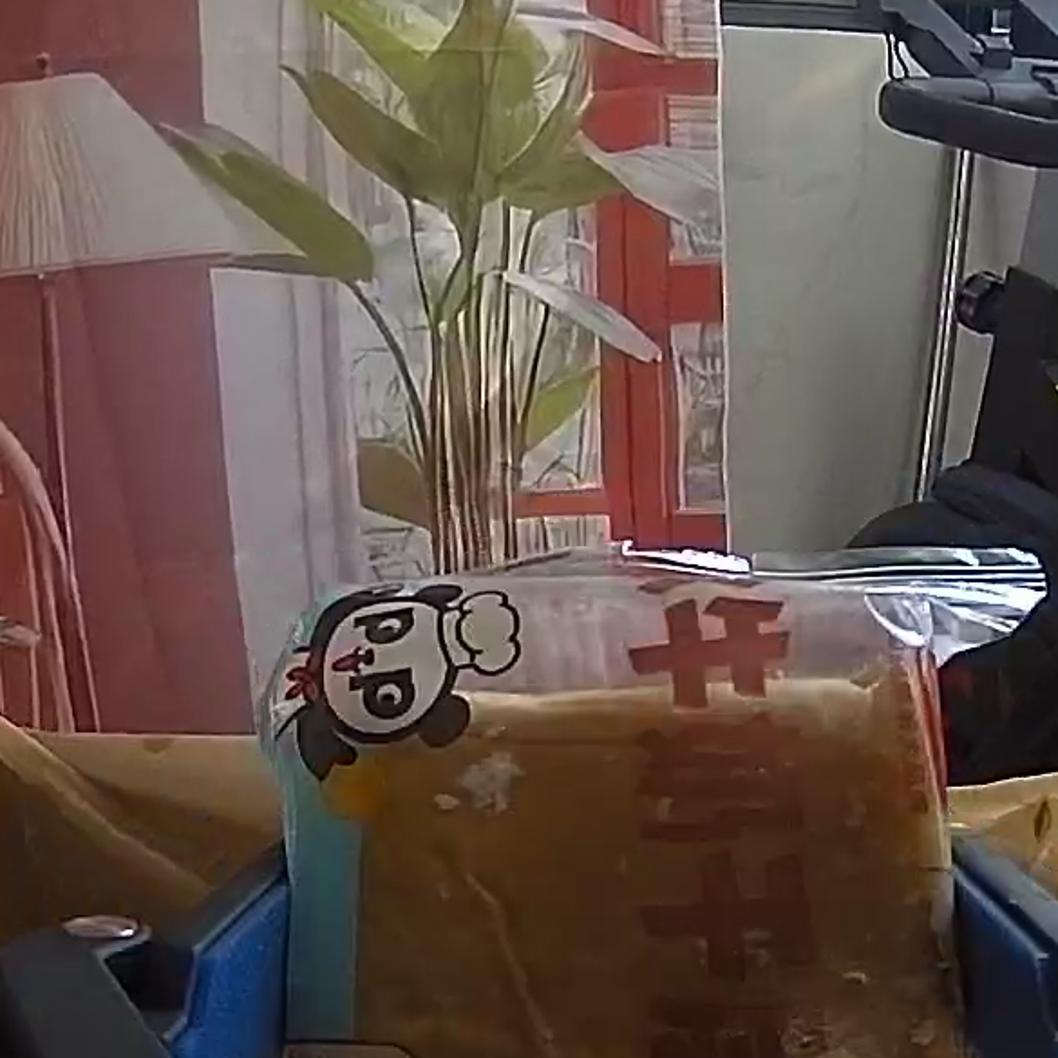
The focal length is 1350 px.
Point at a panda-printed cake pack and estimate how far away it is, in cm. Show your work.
Position in the image: (608, 820)
Edges: (294, 932), (947, 890)
Span in pixels = sqrt((947 - 294)**2 + (932 - 890)**2) = 654 px
Real span ~ 5.9 cm
Distance from the camera = focal length * real span / span in pixels = 1350 * 5.9 / 654 = 12.2 cm
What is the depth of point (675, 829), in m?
0.12
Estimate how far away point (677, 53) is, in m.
0.92
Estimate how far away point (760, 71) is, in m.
1.31
